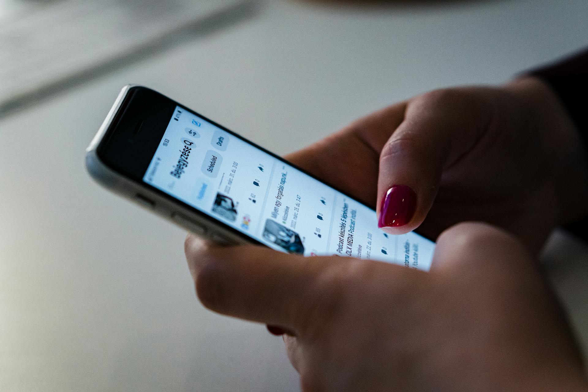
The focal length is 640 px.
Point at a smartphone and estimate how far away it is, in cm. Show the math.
Position in the image: (234, 186)
Edge pixels: (100, 131), (429, 265)
Size in the image = √((429 − 100)² + (265 − 131)²) = 355 px
True size ≈ 11.3 cm
Depth = focal length × true size / size in the image = 640 × 11.3 / 355 = 20.4 cm
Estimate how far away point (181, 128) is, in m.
0.21
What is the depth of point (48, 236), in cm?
25.8
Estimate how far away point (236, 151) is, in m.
0.22
